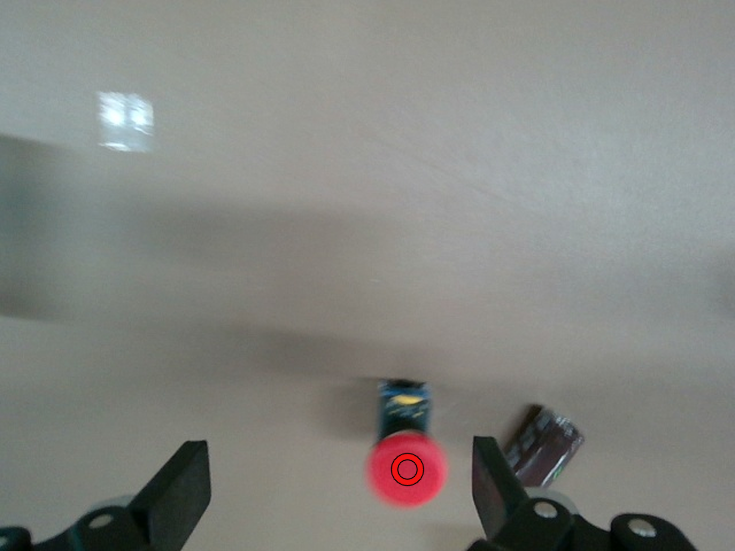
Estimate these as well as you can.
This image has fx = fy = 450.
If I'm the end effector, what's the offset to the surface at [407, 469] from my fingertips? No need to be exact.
right by 3 cm / down by 3 cm / forward by 5 cm
